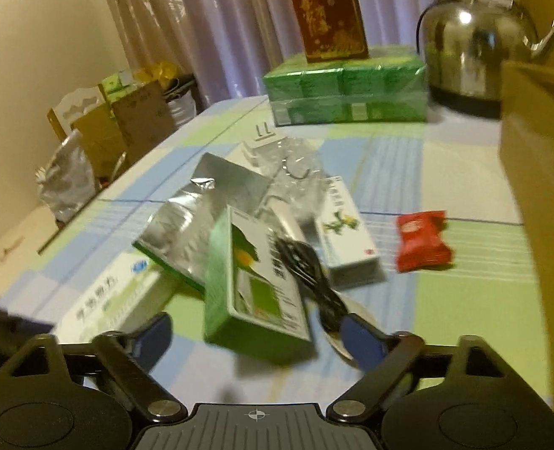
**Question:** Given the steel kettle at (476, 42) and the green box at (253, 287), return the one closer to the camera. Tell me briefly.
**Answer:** That's the green box.

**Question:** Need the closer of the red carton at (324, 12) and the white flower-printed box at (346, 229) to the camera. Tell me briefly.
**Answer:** The white flower-printed box, by the look of it.

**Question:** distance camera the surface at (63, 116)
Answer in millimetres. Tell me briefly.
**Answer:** Approximately 1162 millimeters.

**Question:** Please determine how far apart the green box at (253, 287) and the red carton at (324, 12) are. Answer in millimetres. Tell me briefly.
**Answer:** Somewhere around 464 millimeters.

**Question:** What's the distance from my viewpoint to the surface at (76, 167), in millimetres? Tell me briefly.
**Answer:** Its depth is about 1021 millimeters.

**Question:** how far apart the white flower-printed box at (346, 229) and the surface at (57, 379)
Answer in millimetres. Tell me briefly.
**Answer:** My estimate is 223 millimeters.

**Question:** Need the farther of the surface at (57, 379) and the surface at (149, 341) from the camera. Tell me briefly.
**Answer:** The surface at (149, 341) is the farther one.

